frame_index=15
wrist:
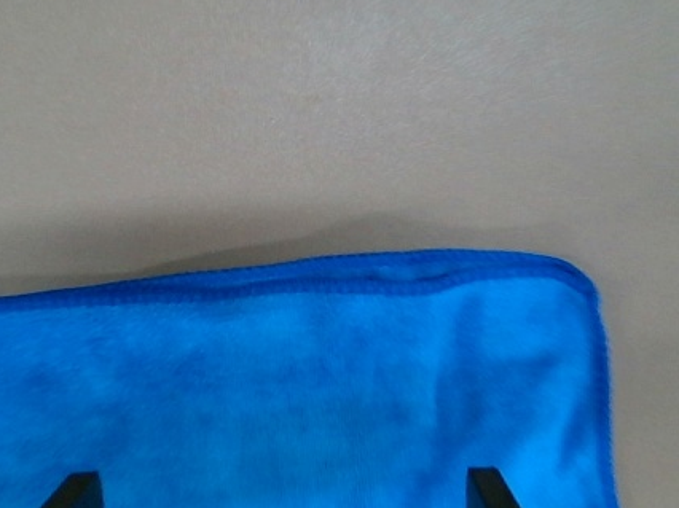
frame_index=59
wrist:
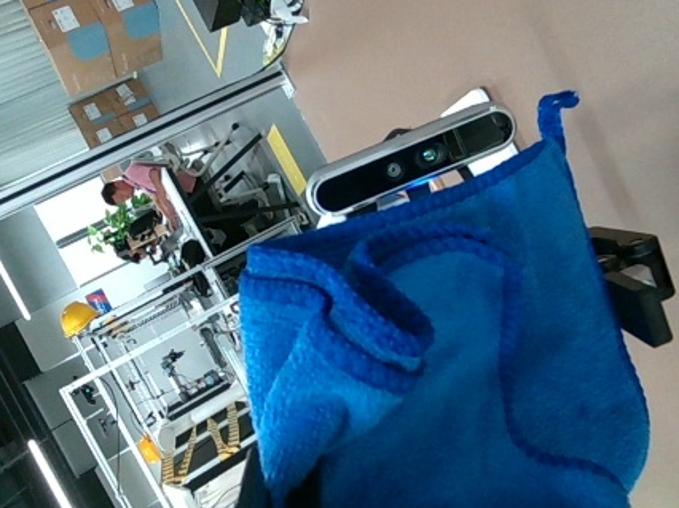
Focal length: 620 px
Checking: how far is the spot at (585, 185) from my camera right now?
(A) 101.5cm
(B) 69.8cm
B
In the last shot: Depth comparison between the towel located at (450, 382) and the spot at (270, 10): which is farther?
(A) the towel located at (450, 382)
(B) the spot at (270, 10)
B
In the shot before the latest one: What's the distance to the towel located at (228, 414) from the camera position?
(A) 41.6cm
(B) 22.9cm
B
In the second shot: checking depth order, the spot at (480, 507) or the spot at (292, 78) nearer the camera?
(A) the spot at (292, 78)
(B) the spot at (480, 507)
B
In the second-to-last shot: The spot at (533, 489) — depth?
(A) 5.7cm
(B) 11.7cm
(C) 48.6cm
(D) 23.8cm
D
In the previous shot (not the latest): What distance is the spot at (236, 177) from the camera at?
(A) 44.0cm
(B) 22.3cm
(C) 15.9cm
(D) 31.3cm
B
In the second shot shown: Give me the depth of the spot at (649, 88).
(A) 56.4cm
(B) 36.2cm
A
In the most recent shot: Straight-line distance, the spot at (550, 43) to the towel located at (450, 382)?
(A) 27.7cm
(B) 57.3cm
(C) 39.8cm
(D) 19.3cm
B
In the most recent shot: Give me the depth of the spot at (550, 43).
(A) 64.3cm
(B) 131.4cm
A
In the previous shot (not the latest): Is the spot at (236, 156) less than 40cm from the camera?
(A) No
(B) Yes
B
